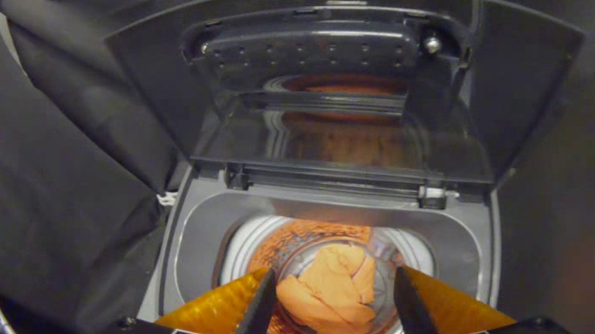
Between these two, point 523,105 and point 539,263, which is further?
point 539,263

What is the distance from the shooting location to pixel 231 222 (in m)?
0.328

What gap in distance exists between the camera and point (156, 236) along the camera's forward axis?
3.699ft

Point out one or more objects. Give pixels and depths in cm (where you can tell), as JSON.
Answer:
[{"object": "orange garment", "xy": [329, 294]}, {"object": "grey top-loading washing machine", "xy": [189, 238], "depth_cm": 29.9}, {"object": "lid", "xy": [333, 102], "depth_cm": 19.9}]

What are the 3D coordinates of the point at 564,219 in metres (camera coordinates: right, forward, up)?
(0.231, 0.150, -0.057)

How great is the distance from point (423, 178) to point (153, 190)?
3.530 ft

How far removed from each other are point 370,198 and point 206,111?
0.187m

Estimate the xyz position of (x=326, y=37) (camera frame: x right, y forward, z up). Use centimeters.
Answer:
(1.5, 15.1, 9.1)

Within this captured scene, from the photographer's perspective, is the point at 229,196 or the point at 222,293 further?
the point at 229,196

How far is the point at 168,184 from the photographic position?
3.522 feet

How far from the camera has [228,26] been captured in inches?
6.22

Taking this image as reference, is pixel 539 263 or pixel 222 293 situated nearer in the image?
pixel 222 293

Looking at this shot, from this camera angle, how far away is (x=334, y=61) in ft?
0.543

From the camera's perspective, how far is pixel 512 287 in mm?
195

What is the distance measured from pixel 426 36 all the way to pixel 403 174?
15.7 cm

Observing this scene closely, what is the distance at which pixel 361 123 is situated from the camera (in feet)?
0.696

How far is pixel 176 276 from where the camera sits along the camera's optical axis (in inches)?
10.74

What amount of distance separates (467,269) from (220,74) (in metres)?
0.300
